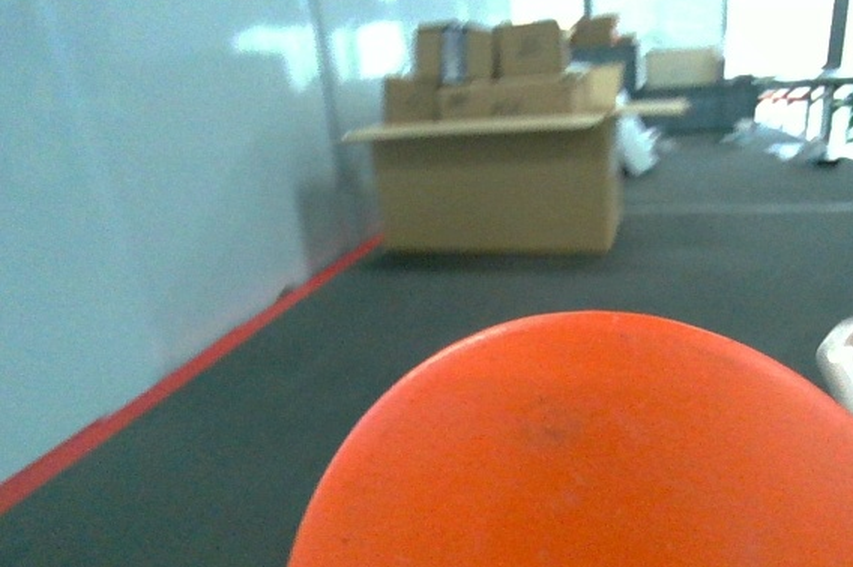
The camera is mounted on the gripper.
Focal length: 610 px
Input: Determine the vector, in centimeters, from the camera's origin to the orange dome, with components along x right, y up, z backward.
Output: [1.0, -1.8, -6.4]
